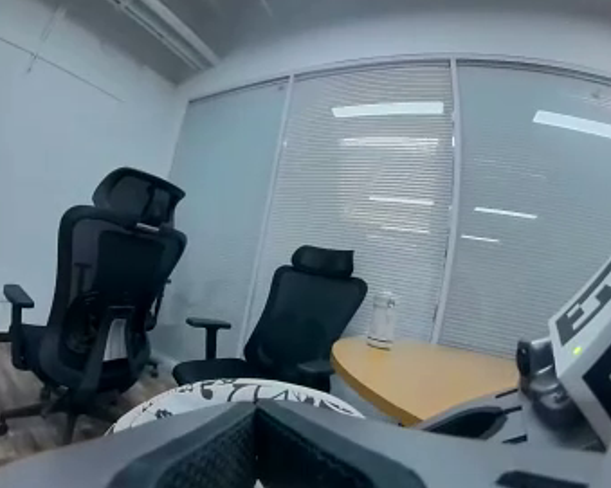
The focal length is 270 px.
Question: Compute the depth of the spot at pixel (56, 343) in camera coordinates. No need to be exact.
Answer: 0.6 m, roughly.

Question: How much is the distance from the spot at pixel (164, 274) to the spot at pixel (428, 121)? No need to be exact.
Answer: Roughly 1.6 m in a straight line.

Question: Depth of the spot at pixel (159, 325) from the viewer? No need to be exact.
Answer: 2.0 m.

